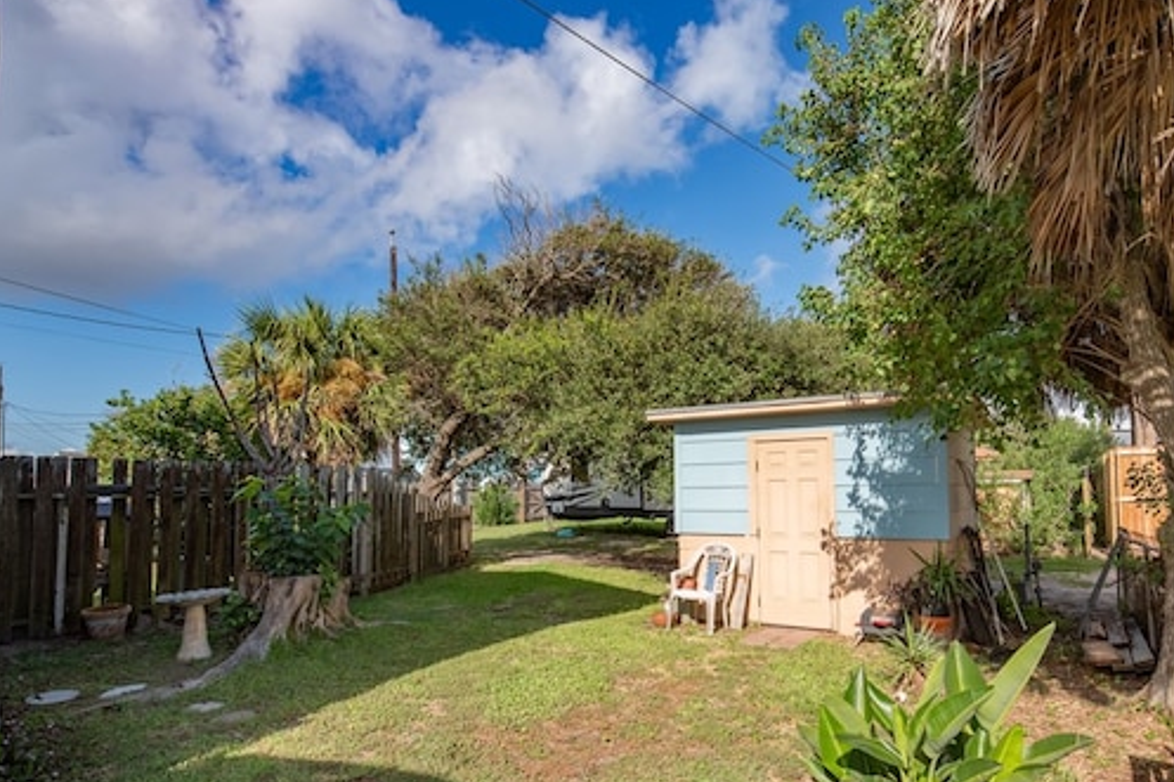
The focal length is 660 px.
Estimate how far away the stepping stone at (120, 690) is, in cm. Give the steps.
Edges: (98, 696), (147, 684)
Real size ≈ 34.3 cm
Apparent size = √((147 - 98)² + (696 - 684)²) = 50 px
Distance from the camera = focal length · real size / apparent size = 660 · 34.3 / 50 = 452.8 cm
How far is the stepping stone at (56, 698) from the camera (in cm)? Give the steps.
Edges: (25, 701), (80, 692)
Real size ≈ 36.3 cm
Apparent size = √((80 - 25)² + (701 - 692)²) = 56 px
Distance from the camera = focal length · real size / apparent size = 660 · 36.3 / 56 = 427.8 cm
